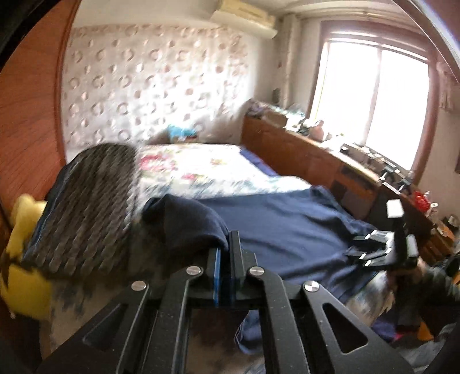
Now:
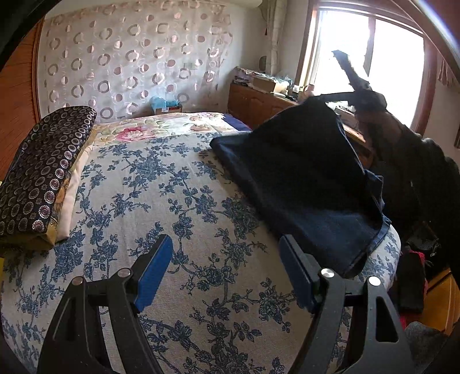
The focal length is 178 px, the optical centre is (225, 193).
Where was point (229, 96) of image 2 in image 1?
[243, 128]
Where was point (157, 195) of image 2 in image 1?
hidden
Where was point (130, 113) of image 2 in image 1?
[147, 138]
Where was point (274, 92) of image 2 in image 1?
[286, 127]
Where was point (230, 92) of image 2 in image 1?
[244, 124]
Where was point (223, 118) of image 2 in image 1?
[239, 153]
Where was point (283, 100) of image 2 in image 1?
[295, 135]
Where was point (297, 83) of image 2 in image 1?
[308, 117]
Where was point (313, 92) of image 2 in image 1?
[323, 128]
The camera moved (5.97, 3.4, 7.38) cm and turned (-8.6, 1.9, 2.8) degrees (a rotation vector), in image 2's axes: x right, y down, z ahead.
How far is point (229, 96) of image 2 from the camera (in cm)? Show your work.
Same point in image 1: (243, 128)
Lens distortion: too large to triangulate
Estimated depth: about 208.2 cm
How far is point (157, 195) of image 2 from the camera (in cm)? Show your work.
Same point in image 1: hidden, so can't triangulate
Estimated depth: about 22.8 cm
